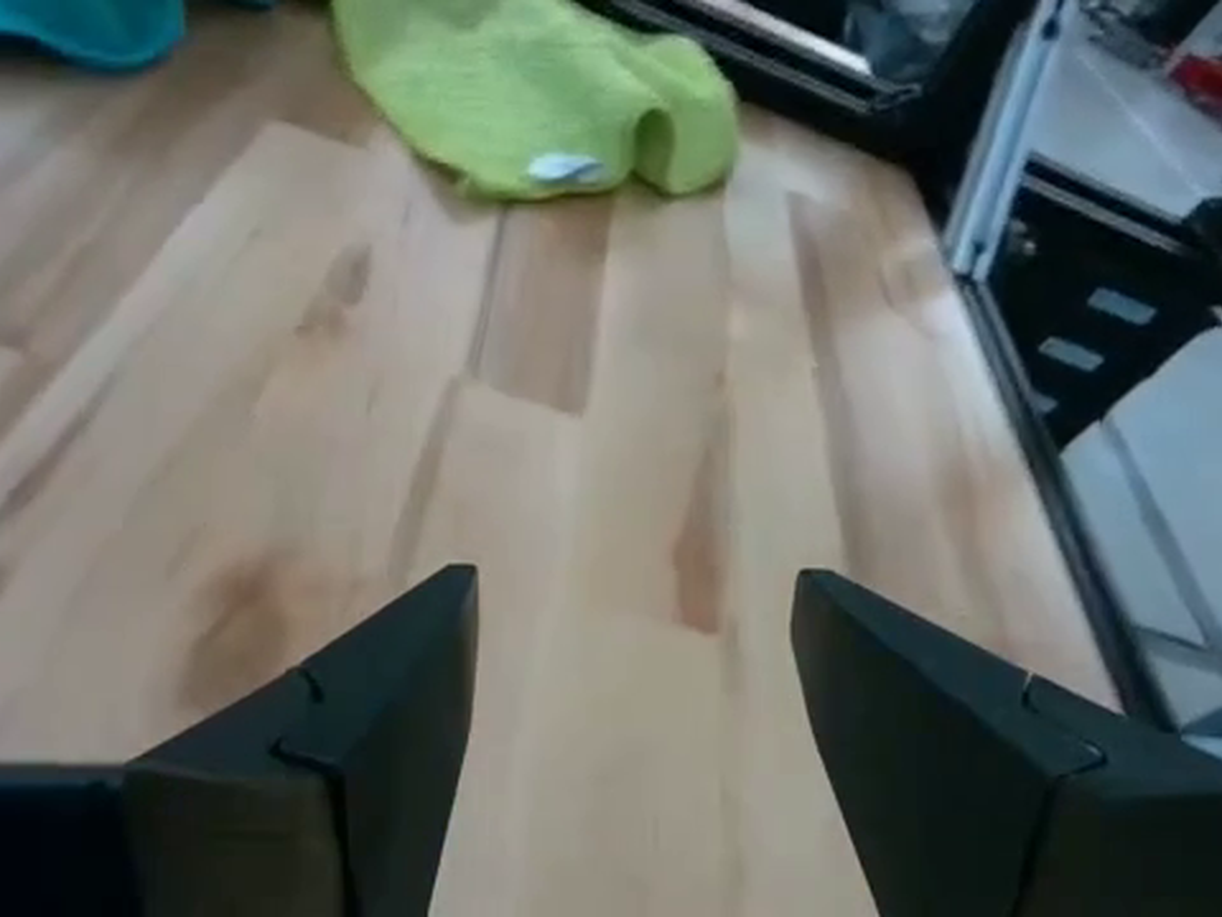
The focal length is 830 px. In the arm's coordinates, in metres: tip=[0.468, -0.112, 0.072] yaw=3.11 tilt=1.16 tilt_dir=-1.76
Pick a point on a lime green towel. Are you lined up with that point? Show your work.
Lime green towel: at (546, 100)
Spot straight below the gripper: (486, 834)
Offset right in the image ≈ -0.008 m (as if seen from straight overhead; perspective puts the point's pixel right of the landing spot)
Offset up in the image ≈ 0.287 m
Image right, in the arm's axes = (cos(yaw), sin(yaw)) = (cos(3.11), sin(3.11)) = (-1.000, 0.032)
Image up, in the arm's axes = (-sin(yaw), cos(yaw)) = (-0.032, -1.000)
Move = offset right × image right + offset up × image up = -0.008 × (-1.000, 0.032) + 0.287 × (-0.032, -1.000) = (-0.001, -0.287) m
Goal = tip + move = (0.468, -0.112) + (-0.001, -0.287) = (0.467, -0.399) m
Length of the move = √((-0.001)² + (-0.287)²) = 0.287 m
Lined up (within 0.02 m)? 0.287 ≥ 0.02, so no
